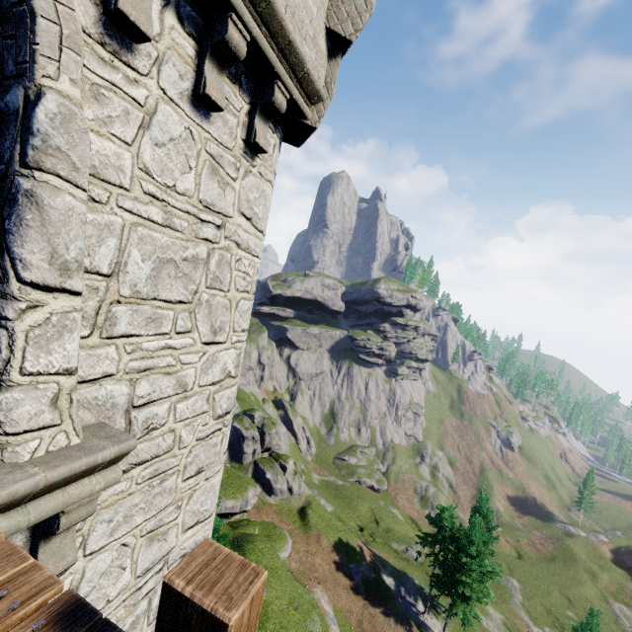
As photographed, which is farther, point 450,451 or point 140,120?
point 450,451

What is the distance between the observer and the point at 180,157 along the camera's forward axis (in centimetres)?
351

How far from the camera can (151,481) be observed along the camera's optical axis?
4.06 m

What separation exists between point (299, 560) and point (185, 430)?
37.7 m

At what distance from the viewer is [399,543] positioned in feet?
159

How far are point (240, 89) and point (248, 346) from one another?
65897 millimetres

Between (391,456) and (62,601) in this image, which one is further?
(391,456)

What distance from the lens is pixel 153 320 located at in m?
3.61

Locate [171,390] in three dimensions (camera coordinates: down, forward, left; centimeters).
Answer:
(96, 407, 186)

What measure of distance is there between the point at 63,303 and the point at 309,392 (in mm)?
75502

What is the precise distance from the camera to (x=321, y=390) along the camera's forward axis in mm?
77000

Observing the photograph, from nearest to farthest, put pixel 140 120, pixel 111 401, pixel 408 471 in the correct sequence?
pixel 140 120, pixel 111 401, pixel 408 471

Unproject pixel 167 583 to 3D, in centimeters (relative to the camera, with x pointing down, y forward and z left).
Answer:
(107, 126, 59)

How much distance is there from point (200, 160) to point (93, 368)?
8.53 feet

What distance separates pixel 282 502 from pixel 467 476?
185 ft

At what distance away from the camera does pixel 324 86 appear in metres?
5.16

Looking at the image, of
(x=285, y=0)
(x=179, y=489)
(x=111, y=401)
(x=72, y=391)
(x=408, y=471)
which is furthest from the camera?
(x=408, y=471)

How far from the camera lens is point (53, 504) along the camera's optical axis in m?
2.57

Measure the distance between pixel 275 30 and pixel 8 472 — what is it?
517 cm

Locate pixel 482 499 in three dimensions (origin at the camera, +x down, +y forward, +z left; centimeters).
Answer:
(2096, 3616, -1904)

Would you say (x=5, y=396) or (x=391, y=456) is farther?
(x=391, y=456)

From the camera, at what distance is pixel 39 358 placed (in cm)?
246

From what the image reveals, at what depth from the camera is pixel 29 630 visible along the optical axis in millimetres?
1382
